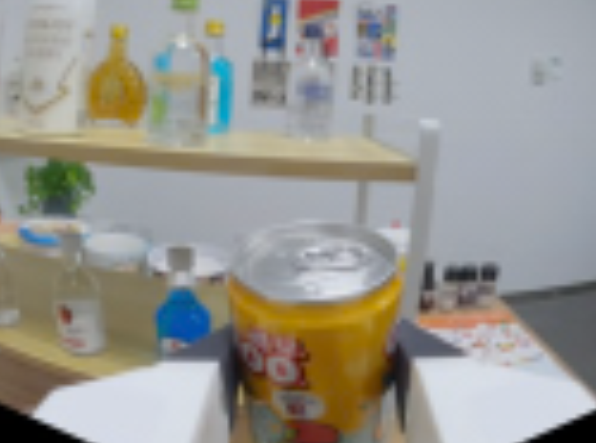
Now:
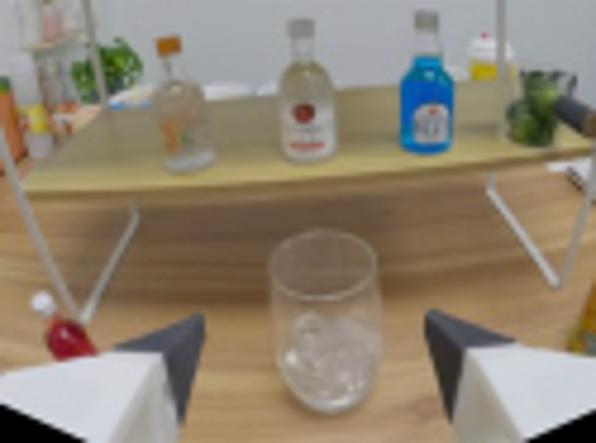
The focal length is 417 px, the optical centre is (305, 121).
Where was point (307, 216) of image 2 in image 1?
hidden
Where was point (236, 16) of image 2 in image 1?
hidden
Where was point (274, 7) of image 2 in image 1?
hidden
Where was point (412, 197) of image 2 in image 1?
hidden
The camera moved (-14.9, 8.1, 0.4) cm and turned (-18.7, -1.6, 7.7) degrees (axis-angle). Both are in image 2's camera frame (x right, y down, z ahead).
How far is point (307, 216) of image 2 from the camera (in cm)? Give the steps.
In image 1: hidden, so can't triangulate
Estimated depth: about 51.0 cm
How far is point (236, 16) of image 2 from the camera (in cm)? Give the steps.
In image 1: hidden, so can't triangulate
Estimated depth: about 202.2 cm
